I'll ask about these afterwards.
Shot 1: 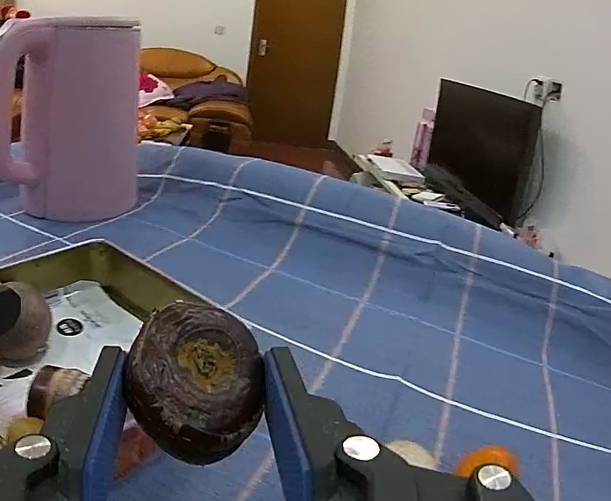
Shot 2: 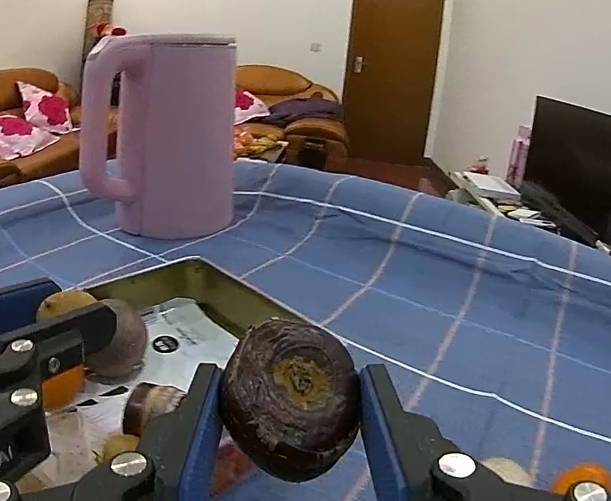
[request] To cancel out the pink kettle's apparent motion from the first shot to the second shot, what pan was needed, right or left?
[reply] Right
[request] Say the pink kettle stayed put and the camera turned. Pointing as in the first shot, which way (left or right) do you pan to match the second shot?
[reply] Left
